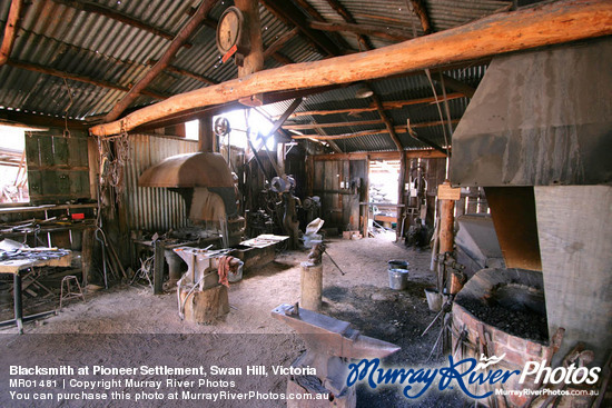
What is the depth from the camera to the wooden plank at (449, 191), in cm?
438.7
